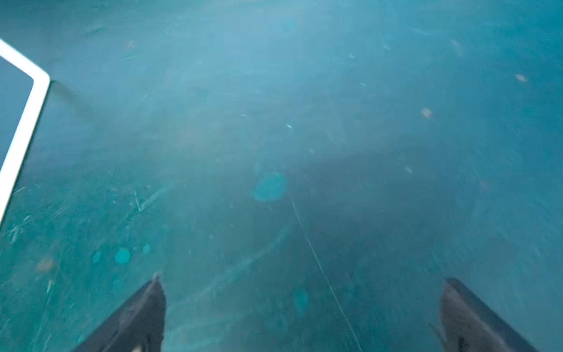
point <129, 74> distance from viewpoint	9 inches
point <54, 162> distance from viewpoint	8 inches
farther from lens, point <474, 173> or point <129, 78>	point <129, 78>
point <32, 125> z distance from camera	9 inches
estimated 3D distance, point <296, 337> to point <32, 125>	9 inches
